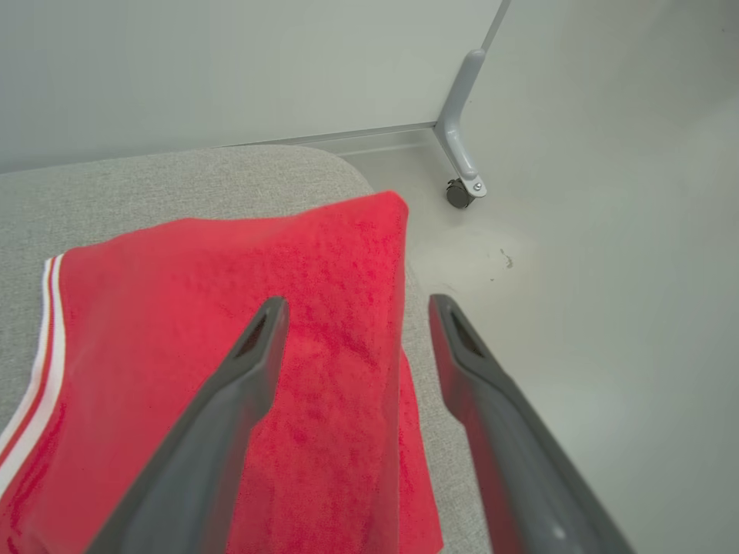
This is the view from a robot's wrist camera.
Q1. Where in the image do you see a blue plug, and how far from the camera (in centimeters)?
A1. No blue plug in view.

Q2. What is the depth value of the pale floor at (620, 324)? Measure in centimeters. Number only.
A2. 68.4

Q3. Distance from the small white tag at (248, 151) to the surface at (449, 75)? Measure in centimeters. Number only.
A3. No small white tag in this image.

